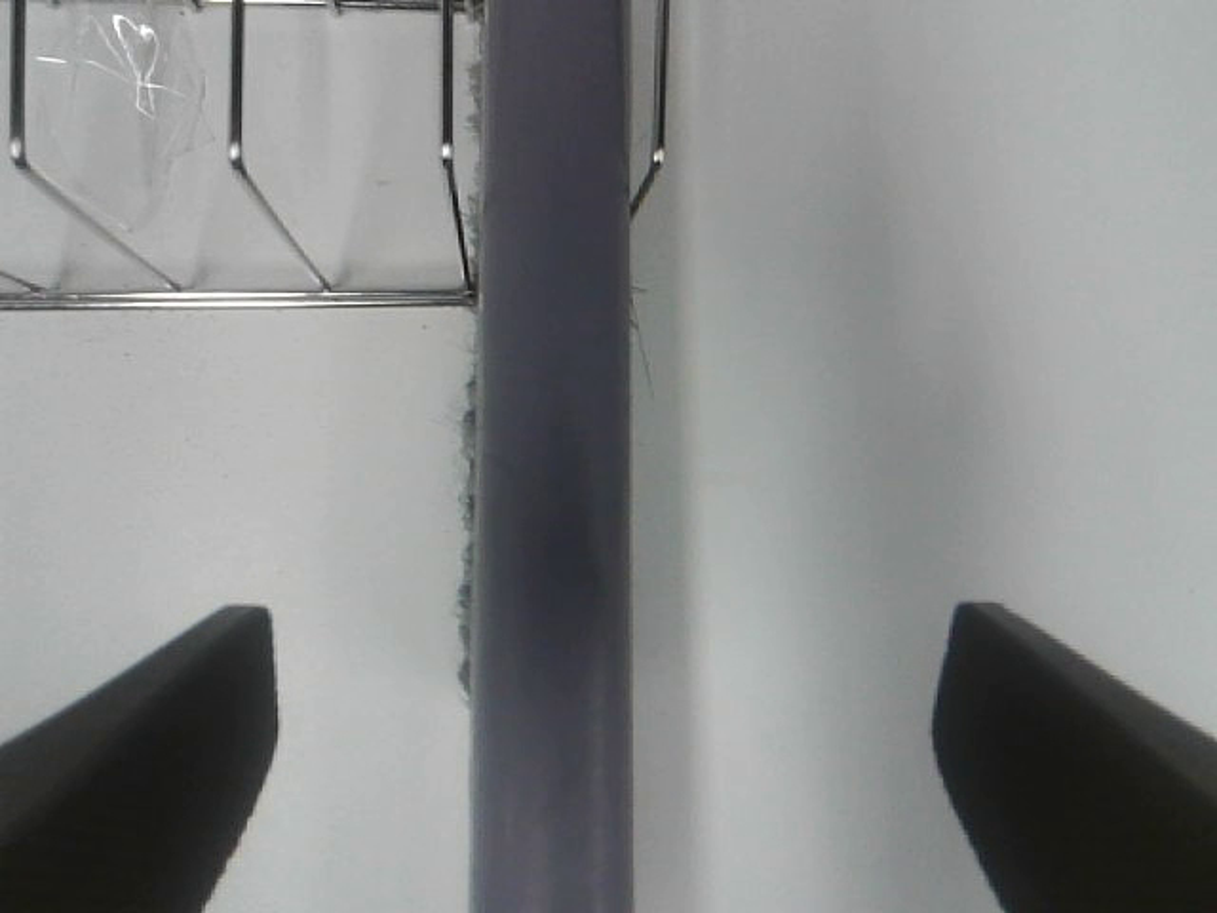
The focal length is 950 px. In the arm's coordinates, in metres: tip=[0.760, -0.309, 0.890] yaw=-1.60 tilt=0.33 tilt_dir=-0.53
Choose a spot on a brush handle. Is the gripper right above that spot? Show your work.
Brush handle: pixel (554, 495)
Going straight down, the gripper lands at: (563, 586)
Error right in the picture: about -0.001 m
Error up in the picture: about 0.015 m
Picture right, in the arm's axes = (cos(yaw), sin(yaw)) = (cos(-1.60), sin(-1.60)) = (-0.029, -1.000)
Picture up, in the arm's axes = (-sin(yaw), cos(yaw)) = (1.000, -0.029)
Move = error right * picture right + error up * picture up = -0.001 * (-0.029, -1.000) + 0.015 * (1.000, -0.029) = (0.015, 0.001) m
New position = tip + move = (0.760, -0.309) + (0.015, 0.001) = (0.775, -0.308) m
Length of the move = sqrt(0.015^2 + 0.001^2) = 0.015 m
Lined up (within 0.02 m)? 0.015 < 0.02, so yes
